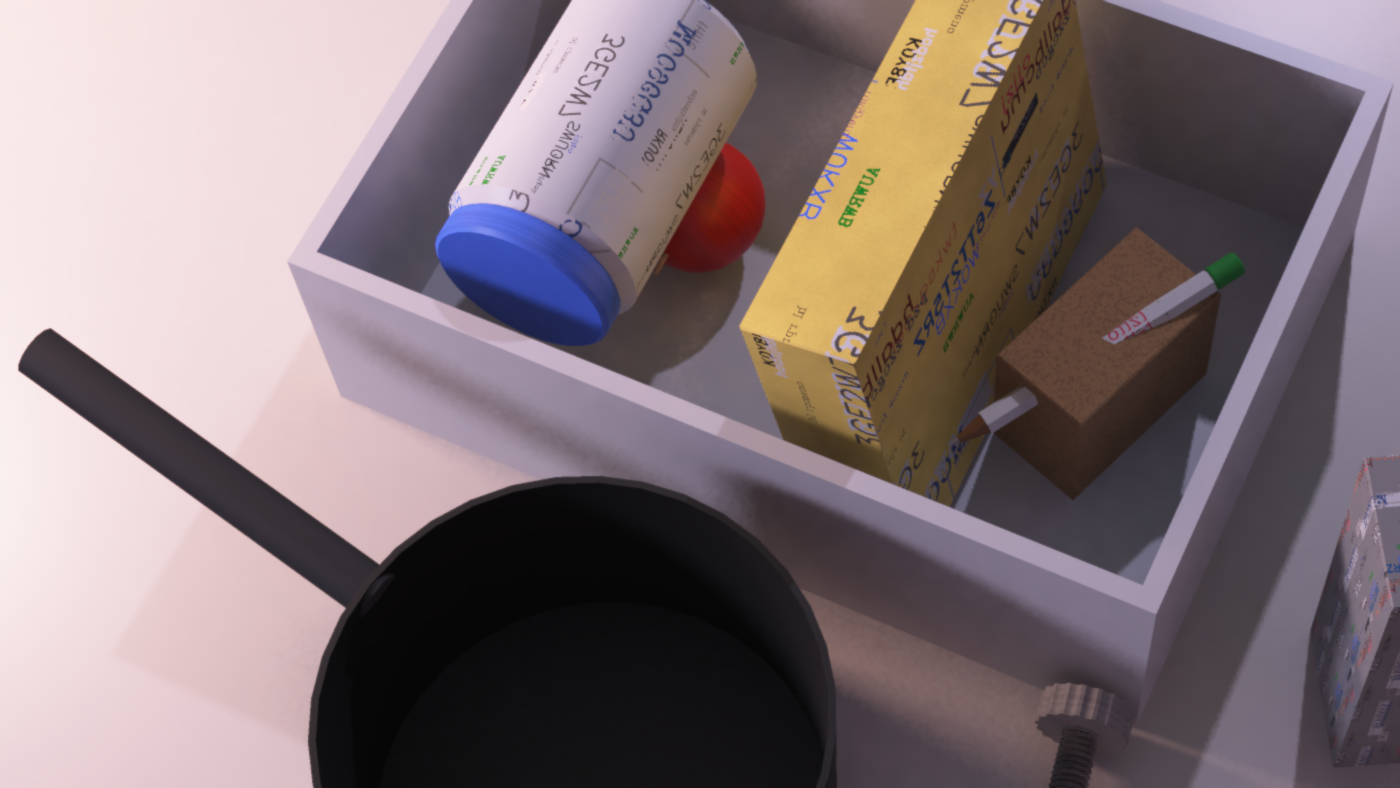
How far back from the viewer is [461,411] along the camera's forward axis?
47.58 inches

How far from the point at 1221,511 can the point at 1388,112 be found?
0.800 feet

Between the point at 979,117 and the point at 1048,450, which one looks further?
the point at 1048,450

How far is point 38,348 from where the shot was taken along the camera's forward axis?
1.116 meters

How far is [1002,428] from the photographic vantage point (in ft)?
3.981

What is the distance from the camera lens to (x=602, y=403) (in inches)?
44.46

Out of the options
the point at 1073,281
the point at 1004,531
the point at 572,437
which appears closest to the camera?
the point at 1004,531

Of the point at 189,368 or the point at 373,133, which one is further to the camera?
the point at 189,368

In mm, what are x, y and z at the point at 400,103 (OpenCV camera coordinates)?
(-126, -122, 1187)

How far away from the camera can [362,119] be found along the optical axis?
4.362ft

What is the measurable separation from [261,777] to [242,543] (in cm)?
10.9

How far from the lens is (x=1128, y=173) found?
50.49 inches

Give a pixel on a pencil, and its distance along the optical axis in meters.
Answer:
[1119, 334], 1.162 meters

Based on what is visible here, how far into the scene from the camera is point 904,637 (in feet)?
3.899

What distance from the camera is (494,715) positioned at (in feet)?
3.875

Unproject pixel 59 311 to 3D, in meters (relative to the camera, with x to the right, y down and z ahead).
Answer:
(-0.294, -0.038, 1.293)

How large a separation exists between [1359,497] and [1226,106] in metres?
0.232

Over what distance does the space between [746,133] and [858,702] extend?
0.936 feet
